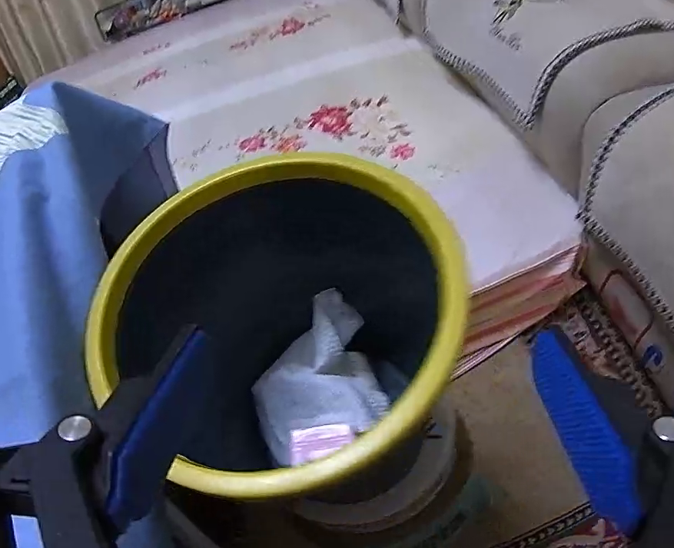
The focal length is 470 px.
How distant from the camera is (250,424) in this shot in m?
0.459

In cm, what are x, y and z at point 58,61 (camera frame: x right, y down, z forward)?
(-176.9, -123.5, 234.5)

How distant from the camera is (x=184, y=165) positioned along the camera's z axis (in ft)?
4.000

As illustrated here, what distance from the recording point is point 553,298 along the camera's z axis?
0.911 m

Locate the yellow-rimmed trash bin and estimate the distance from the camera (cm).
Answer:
(274, 321), 44.7 cm

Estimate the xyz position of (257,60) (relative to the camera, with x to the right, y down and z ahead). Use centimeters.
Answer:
(-29.4, -74.5, 153.5)

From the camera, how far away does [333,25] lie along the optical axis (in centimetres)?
159.3

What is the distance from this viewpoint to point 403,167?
1.032 m

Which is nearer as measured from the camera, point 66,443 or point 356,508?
point 66,443

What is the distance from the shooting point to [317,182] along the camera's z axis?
342 mm

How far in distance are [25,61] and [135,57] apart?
1138 mm

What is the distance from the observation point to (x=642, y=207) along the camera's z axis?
1.954ft

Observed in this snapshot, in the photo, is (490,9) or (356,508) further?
(490,9)

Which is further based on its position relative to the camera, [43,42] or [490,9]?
[43,42]

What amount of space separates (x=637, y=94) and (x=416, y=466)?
68.5 centimetres

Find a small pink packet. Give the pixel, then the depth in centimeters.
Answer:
(322, 439), 34.1 centimeters

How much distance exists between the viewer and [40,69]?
7.675 feet

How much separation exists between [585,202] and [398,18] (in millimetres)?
1035

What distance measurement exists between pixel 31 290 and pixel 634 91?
88.2 centimetres
